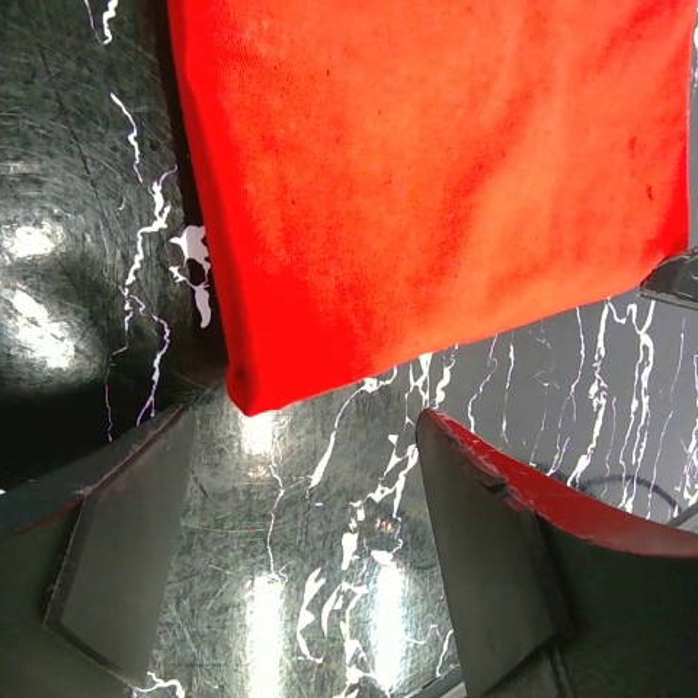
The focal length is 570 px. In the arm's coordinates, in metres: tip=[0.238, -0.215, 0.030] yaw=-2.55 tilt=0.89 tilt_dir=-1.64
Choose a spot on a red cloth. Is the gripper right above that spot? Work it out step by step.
Red cloth: pixel (429, 175)
Spot straight below the gripper: (256, 406)
Gap right in the image ≈ 0.049 m
Gap up in the image ≈ 0.067 m
Image right, in the arm's axes = (cos(yaw), sin(yaw)) = (cos(-2.55), sin(-2.55)) = (-0.830, -0.558)
Image up, in the arm's axes = (-sin(yaw), cos(yaw)) = (0.558, -0.830)
Move = gap right × image right + gap up × image up = 0.049 × (-0.830, -0.558) + 0.067 × (0.558, -0.830) = (-0.003, -0.083) m
Target = tip + move = (0.238, -0.215) + (-0.003, -0.083) = (0.235, -0.298) m
Distance to move = √((-0.003)² + (-0.083)²) = 0.083 m
Lined up (within 0.02 m)? 0.083 ≥ 0.02, so no
